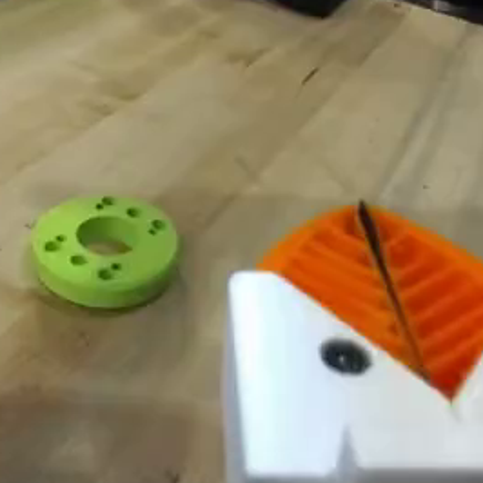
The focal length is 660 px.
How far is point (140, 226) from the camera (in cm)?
41.8
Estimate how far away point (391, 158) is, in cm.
57.4
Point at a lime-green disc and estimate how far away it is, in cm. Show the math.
Location: (106, 244)
Edges: (33, 252), (177, 252)
Apparent size = 177 - 33 = 144 px
True size: about 8.5 cm
Depth = focal length * true size / apparent size = 660 * 8.5 / 144 = 39.0 cm
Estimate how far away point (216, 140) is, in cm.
55.7
